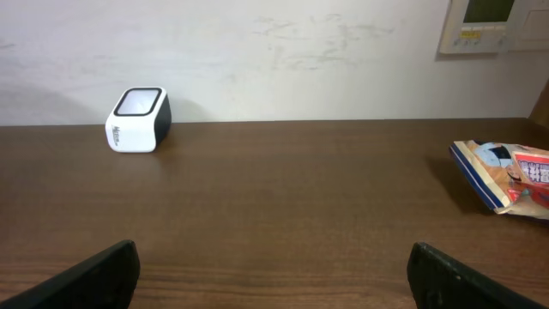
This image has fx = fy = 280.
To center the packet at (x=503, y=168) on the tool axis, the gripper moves 29.1 cm to the right and 9.0 cm down.
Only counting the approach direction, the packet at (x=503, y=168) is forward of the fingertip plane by 23.8 cm.
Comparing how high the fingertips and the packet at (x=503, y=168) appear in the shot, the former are lower.
